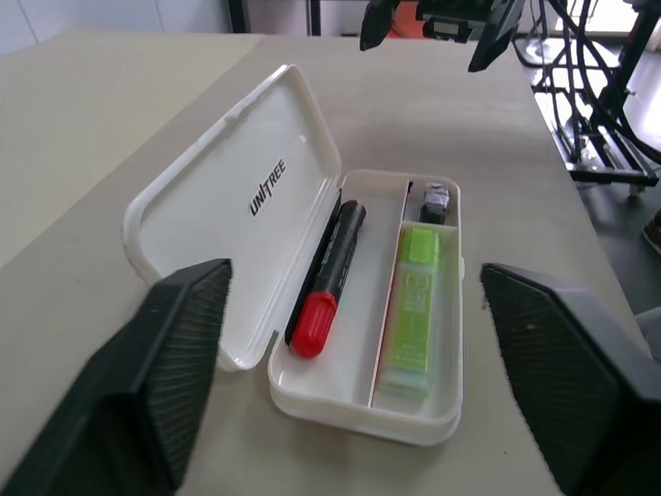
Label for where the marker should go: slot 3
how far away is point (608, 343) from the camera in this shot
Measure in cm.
6.2
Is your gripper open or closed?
It is open.
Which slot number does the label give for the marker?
The label gives slot 3 for the marker.
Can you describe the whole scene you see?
A white case with UNITREE printed inside its lid lies open on a pale, flat surface. Inside are a black marker with a red cap, a green-labelled item in a clear package and a small dark object. My two dark gripper fingers are at the sides, and another dark gripper and some cables are visible in the background.
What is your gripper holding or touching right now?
Nothing.
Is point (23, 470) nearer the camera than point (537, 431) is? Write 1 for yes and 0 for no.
1
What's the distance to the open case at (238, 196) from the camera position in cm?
20.5
